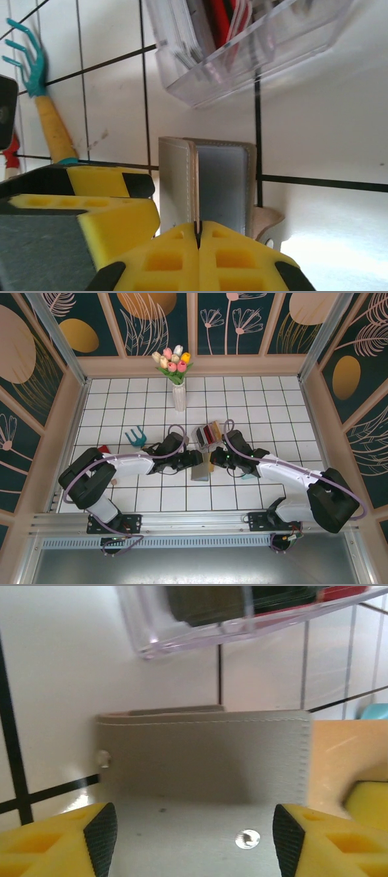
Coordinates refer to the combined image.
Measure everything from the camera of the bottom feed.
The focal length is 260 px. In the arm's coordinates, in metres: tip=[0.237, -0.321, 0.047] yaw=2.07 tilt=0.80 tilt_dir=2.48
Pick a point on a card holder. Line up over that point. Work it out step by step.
Card holder: pixel (206, 752)
Where the gripper would land: (178, 806)
Error right in the picture ≈ 0.007 m
Error up in the picture ≈ 0.022 m
Picture right, in the arm's axes = (cos(yaw), sin(yaw)) = (cos(2.07), sin(2.07)) = (-0.479, 0.878)
Picture up, in the arm's axes = (-sin(yaw), cos(yaw)) = (-0.878, -0.479)
Move = error right * picture right + error up * picture up = 0.007 * (-0.479, 0.878) + 0.022 * (-0.878, -0.479) = (-0.023, -0.004) m
Target = tip + move = (0.237, -0.321) + (-0.023, -0.004) = (0.214, -0.325) m
Length of the move = sqrt((-0.023)^2 + (-0.004)^2) = 0.023 m
Lined up already (within 0.02 m)? 0.023 >= 0.02, so no
